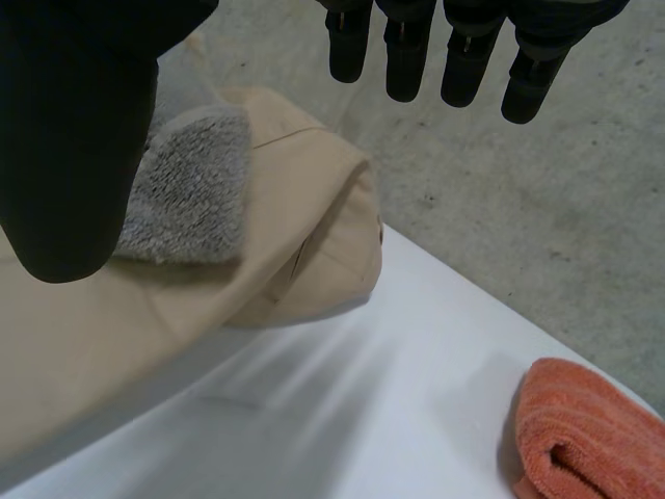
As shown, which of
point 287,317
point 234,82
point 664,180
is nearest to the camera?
point 287,317

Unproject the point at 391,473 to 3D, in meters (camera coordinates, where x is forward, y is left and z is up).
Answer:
(0.247, -0.038, -0.138)

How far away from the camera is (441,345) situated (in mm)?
401

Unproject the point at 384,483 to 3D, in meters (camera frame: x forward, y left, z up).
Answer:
(0.239, -0.033, -0.140)

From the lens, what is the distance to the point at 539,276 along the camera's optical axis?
624 millimetres

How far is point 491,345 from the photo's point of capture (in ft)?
1.53

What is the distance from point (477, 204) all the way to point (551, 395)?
36.9 cm

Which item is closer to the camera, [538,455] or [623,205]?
[538,455]

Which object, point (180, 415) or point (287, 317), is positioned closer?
point (180, 415)

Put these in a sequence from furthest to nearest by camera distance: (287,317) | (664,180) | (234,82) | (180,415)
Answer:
(234,82) → (664,180) → (287,317) → (180,415)

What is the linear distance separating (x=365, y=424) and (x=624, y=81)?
1.844ft

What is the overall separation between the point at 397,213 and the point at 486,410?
0.40 metres

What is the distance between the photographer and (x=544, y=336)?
24.23 inches

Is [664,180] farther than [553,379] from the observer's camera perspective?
Yes

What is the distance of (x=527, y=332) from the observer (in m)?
0.58

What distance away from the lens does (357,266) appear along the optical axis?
13.72 inches

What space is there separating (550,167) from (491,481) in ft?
1.53

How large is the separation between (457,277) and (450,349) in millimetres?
262

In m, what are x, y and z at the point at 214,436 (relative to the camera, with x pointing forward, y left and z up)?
(0.219, 0.061, -0.102)

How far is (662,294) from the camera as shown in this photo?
56.6 centimetres

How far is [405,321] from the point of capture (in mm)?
409

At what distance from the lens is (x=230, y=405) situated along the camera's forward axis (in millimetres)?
240

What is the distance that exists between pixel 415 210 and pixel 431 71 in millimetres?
217
